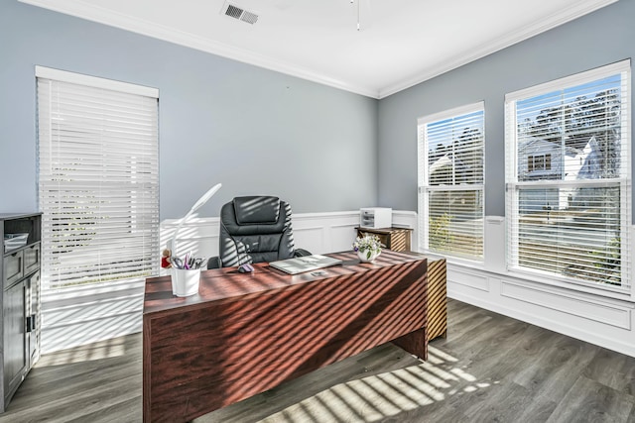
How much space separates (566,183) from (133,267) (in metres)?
4.07

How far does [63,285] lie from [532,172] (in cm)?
442

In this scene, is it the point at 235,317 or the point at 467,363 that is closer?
the point at 235,317

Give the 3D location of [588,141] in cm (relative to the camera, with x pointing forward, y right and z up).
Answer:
(254, 234, 61)

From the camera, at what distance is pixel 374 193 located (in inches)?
181

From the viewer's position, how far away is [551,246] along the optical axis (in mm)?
2814

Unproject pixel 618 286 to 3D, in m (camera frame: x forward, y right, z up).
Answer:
(2.39, 2.44, -0.61)

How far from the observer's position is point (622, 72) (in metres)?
2.34

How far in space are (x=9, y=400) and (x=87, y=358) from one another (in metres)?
0.54

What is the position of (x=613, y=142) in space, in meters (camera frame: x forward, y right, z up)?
(2.41, 2.42, 0.57)

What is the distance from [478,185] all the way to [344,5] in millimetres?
2345

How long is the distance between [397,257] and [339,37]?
88.6 inches

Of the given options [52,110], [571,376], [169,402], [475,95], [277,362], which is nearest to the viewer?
[169,402]

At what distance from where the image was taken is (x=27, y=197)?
2309 millimetres

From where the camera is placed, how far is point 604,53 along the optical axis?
241 cm

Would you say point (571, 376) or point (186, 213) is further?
point (186, 213)

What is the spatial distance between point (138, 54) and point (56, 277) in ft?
6.86

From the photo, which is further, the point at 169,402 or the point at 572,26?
the point at 572,26

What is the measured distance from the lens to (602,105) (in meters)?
2.46

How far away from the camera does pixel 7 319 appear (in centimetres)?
179

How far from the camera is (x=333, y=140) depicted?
13.4ft

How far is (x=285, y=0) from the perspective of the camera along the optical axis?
241 centimetres

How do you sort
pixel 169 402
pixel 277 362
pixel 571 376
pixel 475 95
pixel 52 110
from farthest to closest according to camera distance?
pixel 475 95 > pixel 52 110 > pixel 571 376 > pixel 277 362 > pixel 169 402
